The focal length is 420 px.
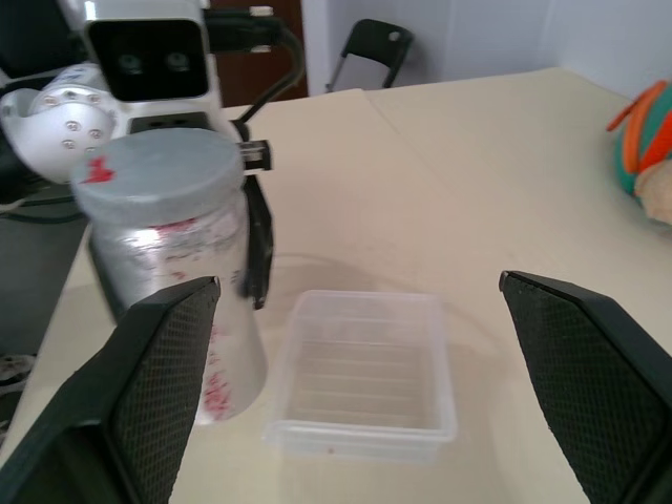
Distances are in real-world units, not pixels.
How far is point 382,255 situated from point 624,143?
0.288m

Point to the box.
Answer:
(357, 436)

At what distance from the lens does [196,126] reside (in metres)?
0.184

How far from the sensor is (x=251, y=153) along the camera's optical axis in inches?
7.33

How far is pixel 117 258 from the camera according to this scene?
5.04 inches

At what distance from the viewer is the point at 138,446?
0.061 meters

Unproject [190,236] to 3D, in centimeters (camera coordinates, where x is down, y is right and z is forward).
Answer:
(-0.4, -4.3, 12.8)

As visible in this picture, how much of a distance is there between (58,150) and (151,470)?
24.6cm

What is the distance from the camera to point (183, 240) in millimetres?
128

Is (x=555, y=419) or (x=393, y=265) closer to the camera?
(x=555, y=419)

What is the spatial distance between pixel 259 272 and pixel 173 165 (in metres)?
0.055

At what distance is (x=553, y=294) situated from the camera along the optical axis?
0.265ft

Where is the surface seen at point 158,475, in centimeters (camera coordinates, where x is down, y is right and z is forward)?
(3.7, -2.8, 6.6)

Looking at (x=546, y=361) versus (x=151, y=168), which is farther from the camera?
(x=151, y=168)

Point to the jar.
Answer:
(171, 279)

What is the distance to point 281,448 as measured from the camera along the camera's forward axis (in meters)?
0.253

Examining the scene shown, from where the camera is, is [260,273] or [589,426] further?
[260,273]

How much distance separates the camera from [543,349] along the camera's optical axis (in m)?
0.084

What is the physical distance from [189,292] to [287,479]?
199 mm
